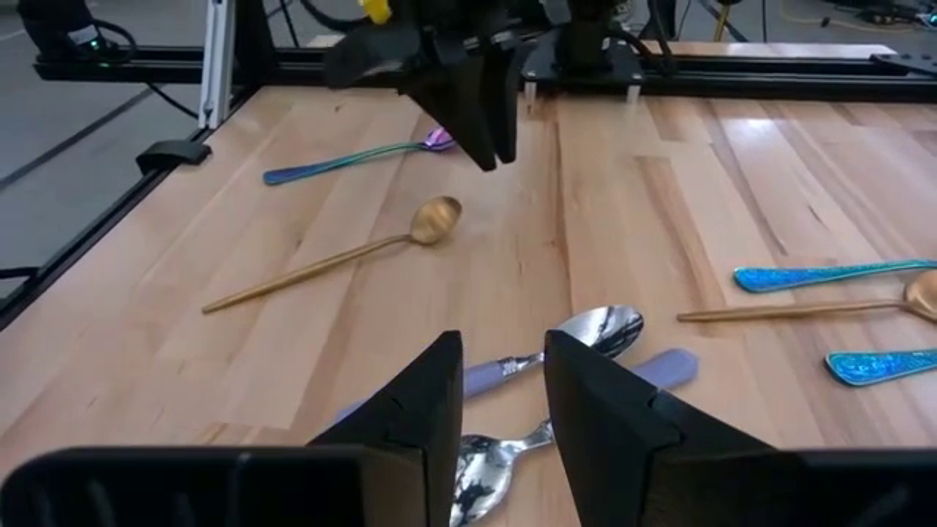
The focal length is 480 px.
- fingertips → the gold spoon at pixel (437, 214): 22.9 cm
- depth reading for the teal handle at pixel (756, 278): 29.7 cm
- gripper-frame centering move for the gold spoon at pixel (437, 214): left by 3.1 cm, down by 2.7 cm
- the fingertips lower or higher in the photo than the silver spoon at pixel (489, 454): higher
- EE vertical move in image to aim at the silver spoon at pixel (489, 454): down
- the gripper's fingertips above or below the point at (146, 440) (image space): above
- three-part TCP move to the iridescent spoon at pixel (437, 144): left by 3.7 cm, up by 0.8 cm, forward by 34.3 cm
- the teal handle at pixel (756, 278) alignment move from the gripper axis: right by 17.3 cm, down by 5.6 cm
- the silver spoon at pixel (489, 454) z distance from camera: 21.1 cm
